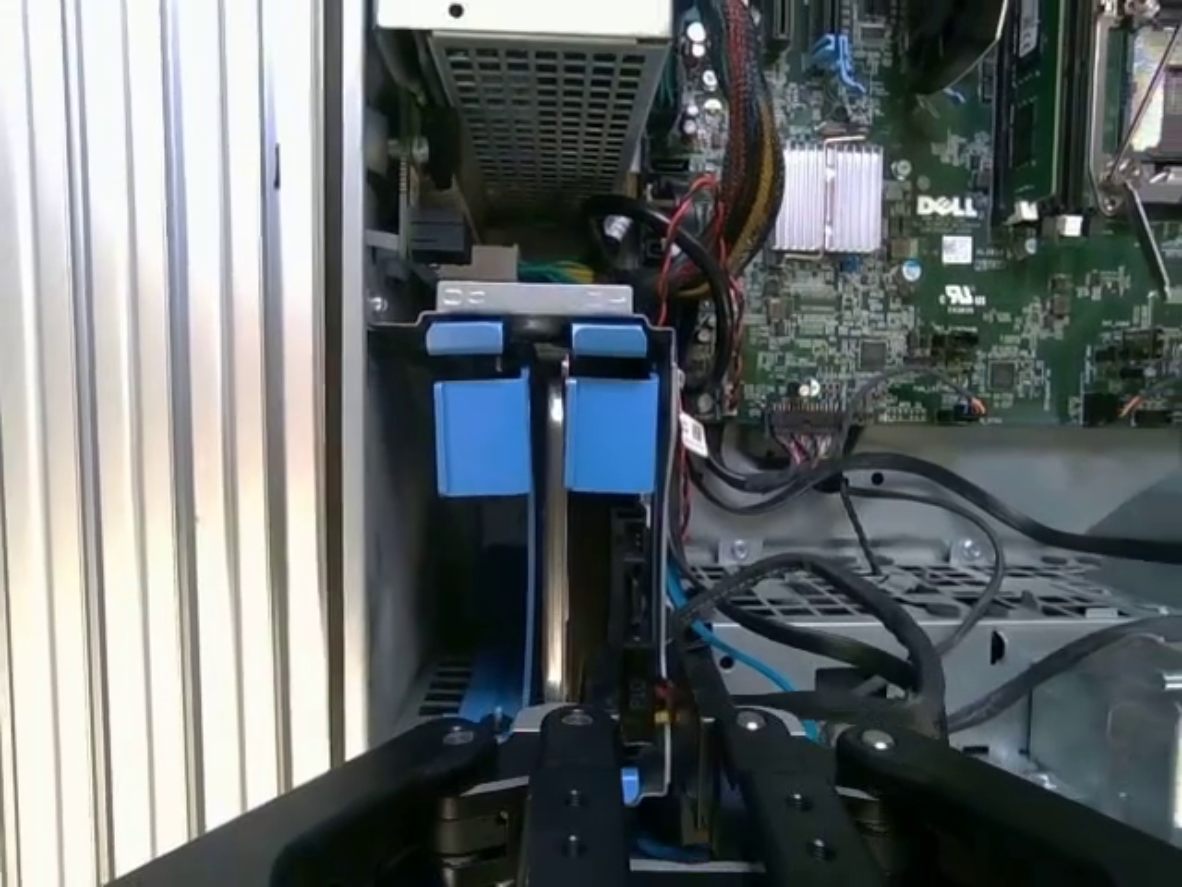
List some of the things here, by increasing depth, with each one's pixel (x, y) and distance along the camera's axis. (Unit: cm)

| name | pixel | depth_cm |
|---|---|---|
| silver heat sink | [554, 102] | 18.7 |
| black cable | [863, 656] | 20.0 |
| black cable | [1014, 690] | 22.4 |
| multicolored wire bundle | [752, 172] | 23.6 |
| black cable | [597, 207] | 24.5 |
| blue cable | [844, 69] | 28.8 |
| blue cable | [824, 54] | 29.0 |
| silver heat sink | [833, 189] | 29.8 |
| black cable | [850, 413] | 30.4 |
| black cable | [785, 486] | 30.7 |
| black cable | [771, 503] | 31.2 |
| green motherboard | [1049, 322] | 31.5 |

